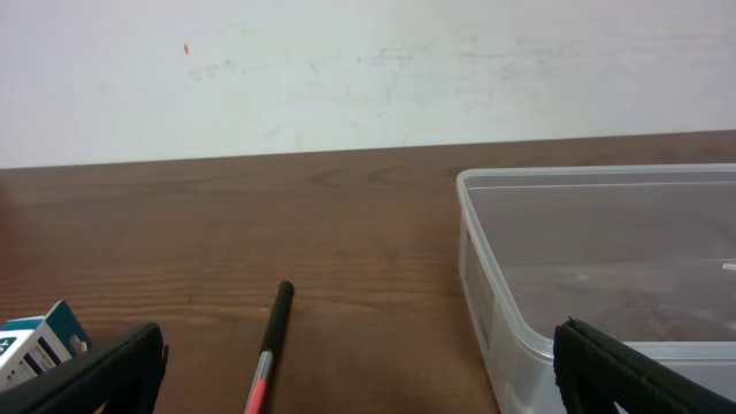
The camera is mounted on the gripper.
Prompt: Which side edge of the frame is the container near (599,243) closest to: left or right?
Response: Right

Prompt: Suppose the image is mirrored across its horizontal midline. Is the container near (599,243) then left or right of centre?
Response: Right

